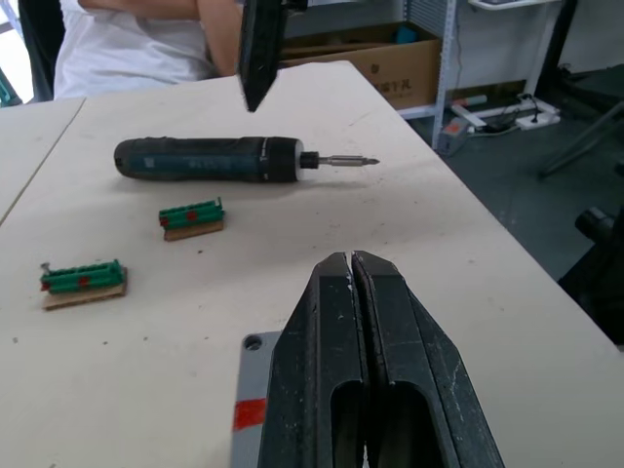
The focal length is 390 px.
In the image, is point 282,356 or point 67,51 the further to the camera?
point 67,51

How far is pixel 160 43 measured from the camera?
86.8cm

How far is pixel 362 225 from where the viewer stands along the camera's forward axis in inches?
11.58

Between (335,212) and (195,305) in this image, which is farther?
(335,212)

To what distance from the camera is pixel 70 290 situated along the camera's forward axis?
0.25 metres

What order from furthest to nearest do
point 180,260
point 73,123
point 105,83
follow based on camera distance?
1. point 105,83
2. point 73,123
3. point 180,260

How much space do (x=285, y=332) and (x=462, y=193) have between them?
0.28 m

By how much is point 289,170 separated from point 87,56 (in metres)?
0.80

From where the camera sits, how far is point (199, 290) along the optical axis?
25.5 cm

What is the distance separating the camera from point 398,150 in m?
0.38

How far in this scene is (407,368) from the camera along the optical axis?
0.06m

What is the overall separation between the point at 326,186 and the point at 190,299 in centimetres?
15.3

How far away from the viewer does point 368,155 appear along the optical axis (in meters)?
0.37

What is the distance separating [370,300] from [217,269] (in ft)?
0.69

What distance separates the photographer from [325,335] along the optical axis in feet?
0.21

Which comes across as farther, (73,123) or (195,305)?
(73,123)

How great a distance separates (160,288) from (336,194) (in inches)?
6.21

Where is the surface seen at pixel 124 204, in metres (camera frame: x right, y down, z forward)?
(-0.170, -0.025, 0.343)

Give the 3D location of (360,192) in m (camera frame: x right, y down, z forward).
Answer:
(0.040, -0.034, 0.328)

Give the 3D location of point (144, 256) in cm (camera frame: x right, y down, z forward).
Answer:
(-12.5, 1.8, 28.5)

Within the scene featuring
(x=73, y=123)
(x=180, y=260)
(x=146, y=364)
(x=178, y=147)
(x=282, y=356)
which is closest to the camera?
(x=282, y=356)

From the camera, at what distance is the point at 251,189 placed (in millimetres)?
343
